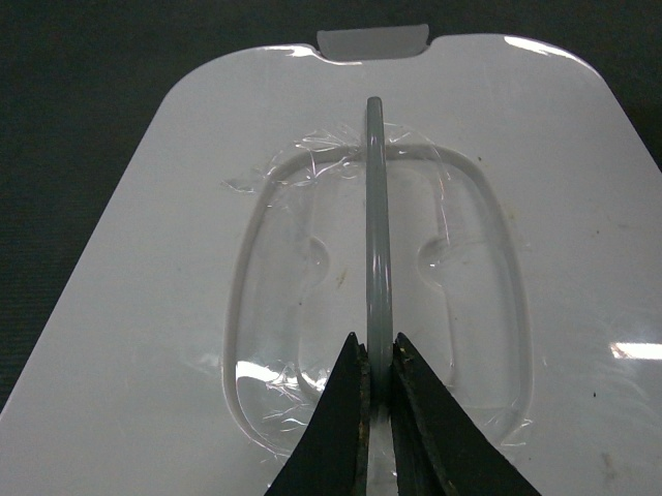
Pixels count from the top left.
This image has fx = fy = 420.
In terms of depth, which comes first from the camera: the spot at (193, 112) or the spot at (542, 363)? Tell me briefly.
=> Pretty sure it's the spot at (542, 363).
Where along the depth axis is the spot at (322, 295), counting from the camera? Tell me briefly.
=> 140 millimetres or so.
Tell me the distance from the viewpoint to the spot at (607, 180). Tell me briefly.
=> Depth: 158 millimetres.
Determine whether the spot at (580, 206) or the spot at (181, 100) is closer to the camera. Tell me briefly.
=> The spot at (580, 206).
